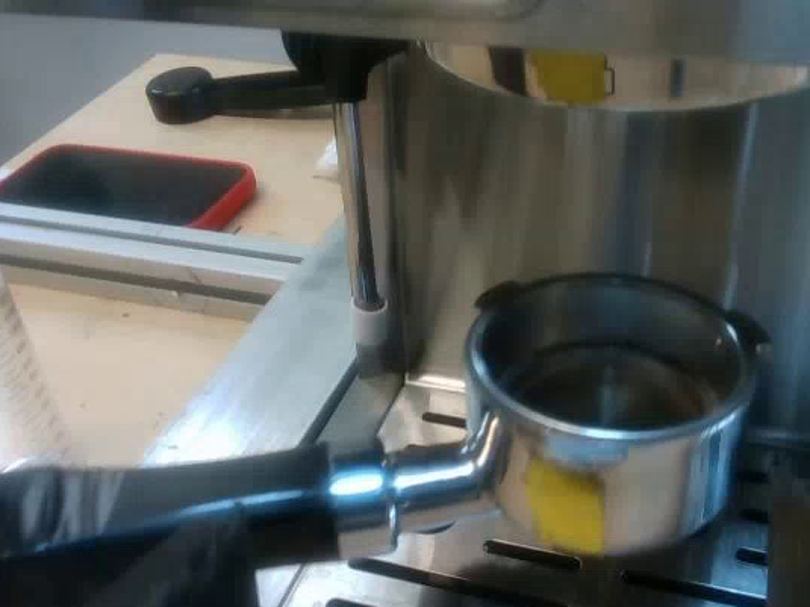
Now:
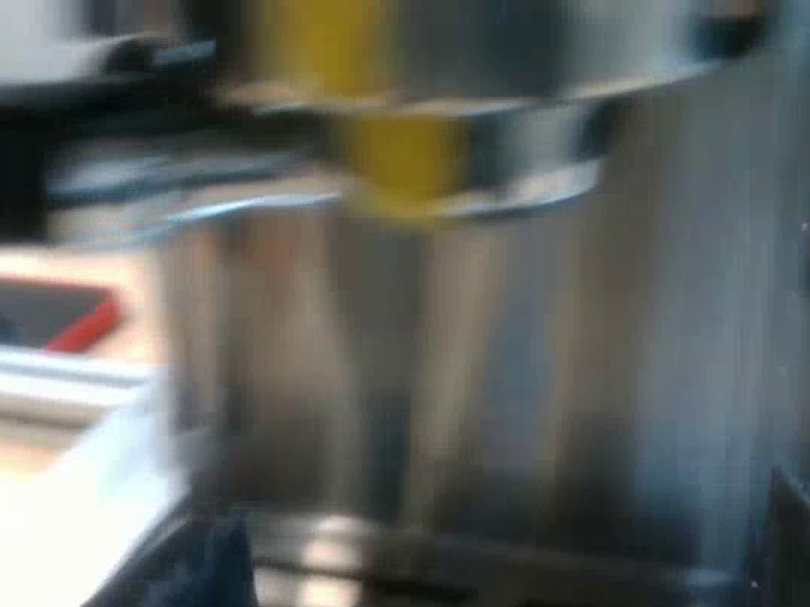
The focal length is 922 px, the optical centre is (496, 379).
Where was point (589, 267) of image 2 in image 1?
[722, 173]
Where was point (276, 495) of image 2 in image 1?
[436, 362]
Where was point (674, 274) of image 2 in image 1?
[797, 180]
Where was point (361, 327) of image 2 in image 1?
[517, 223]
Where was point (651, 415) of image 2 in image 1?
[768, 300]
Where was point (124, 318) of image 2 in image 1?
[258, 195]
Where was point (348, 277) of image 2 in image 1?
[509, 181]
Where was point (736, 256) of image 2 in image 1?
out of view
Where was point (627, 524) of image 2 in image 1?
hidden
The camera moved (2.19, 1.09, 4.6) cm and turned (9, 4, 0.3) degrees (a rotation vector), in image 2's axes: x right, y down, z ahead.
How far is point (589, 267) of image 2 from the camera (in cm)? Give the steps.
Match in image 1: (722, 173)
Lens distortion: small
Corrected for the turn = (722, 173) rotated by (-9, -4, -0.3) degrees = (650, 322)
Parallax in x = 650 - 589 = 61 px
Pixels from centre = 650 - 496 = 154 px
Depth = (focal length * move right - pixels from centre * move ahead) / parallax = (922 * 2.19 - 154 * 4.6) / 61 = (2019.18 - 708.4) / 61 = 1310.78 / 61 = 21.5 cm
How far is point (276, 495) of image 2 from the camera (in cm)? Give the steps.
Match in image 1: (436, 362)
Lens distortion: small
Corrected for the turn = (436, 362) rotated by (-9, -4, -0.3) degrees = (370, 509)
Parallax in x = 370 - 276 = 94 px
Pixels from centre = 370 - 496 = -126 px
Depth = (focal length * move right - pixels from centre * move ahead) / parallax = (922 * 2.19 - (-126) * 4.6) / 94 = (2019.18 - (-579.6)) / 94 = 2598.78 / 94 = 27.6 cm
